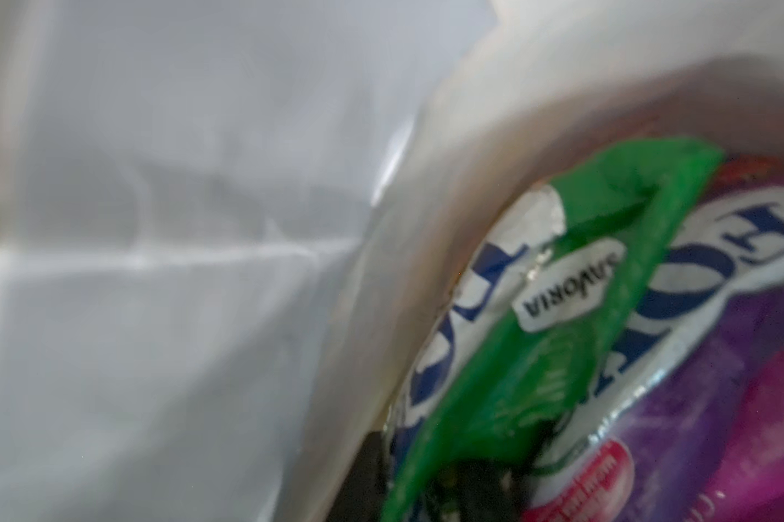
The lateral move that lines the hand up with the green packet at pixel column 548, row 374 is 29 mm right.
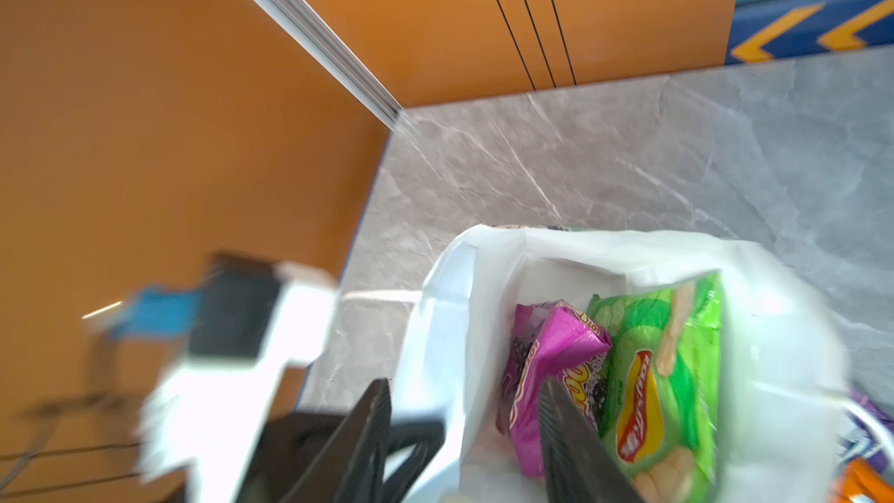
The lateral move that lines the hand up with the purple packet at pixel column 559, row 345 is 83 mm right.
